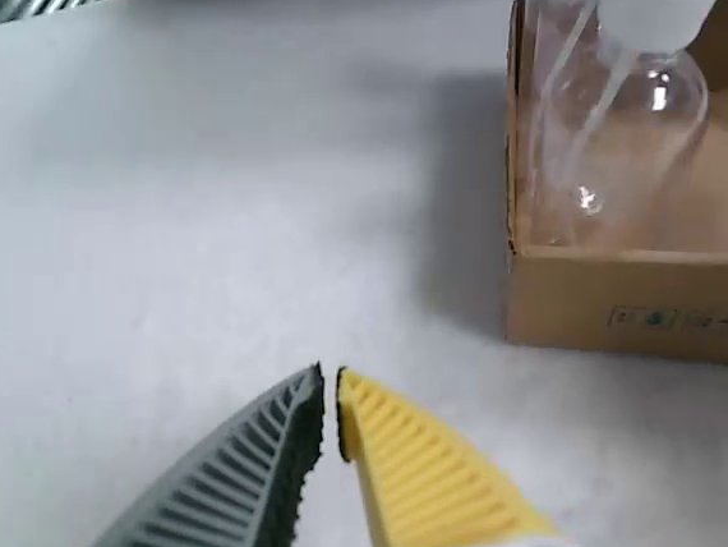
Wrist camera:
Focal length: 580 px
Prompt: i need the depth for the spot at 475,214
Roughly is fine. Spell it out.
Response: Twenty-six centimetres.

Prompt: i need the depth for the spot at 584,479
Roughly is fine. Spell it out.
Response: Nineteen centimetres.

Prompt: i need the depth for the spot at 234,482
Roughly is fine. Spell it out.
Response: Nine centimetres.

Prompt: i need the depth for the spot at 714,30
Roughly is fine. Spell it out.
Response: Twenty-five centimetres.

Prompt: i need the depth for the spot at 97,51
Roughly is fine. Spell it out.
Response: Thirty-nine centimetres.

